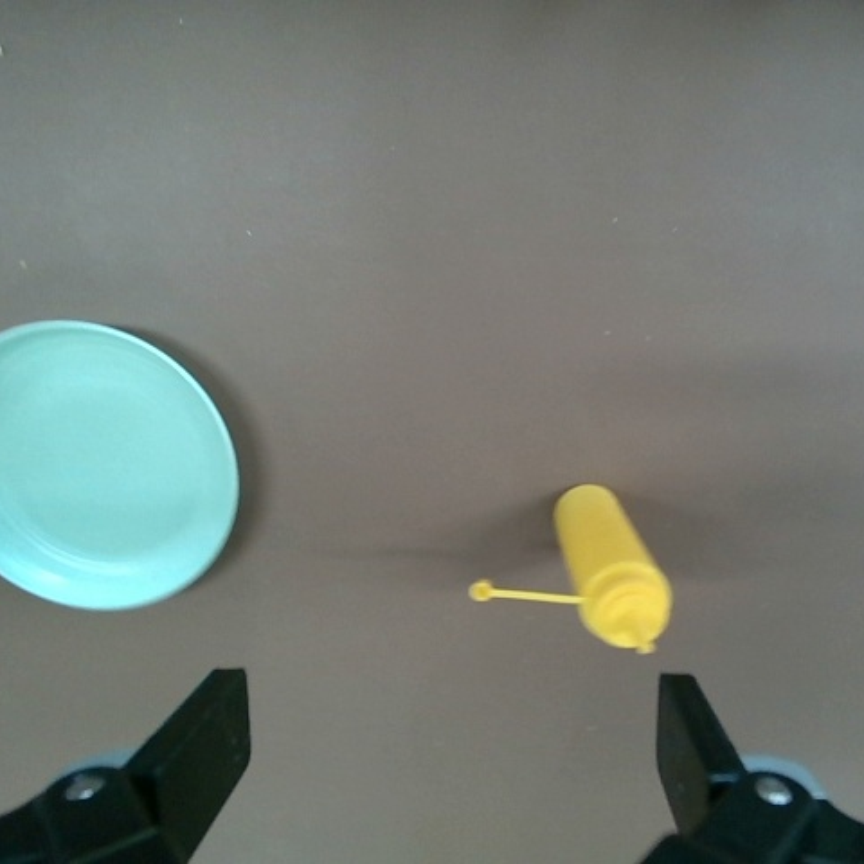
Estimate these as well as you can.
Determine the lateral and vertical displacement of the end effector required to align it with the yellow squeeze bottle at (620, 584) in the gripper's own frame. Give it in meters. 0.072 meters to the right, 0.041 meters down
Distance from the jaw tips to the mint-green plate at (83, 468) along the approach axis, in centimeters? about 32.0 centimeters
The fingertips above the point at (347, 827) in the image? yes
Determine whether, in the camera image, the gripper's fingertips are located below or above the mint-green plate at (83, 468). below
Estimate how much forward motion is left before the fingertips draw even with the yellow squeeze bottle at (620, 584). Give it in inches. about 7.7 inches
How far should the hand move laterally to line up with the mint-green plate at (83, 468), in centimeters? 27.9 centimeters to the left
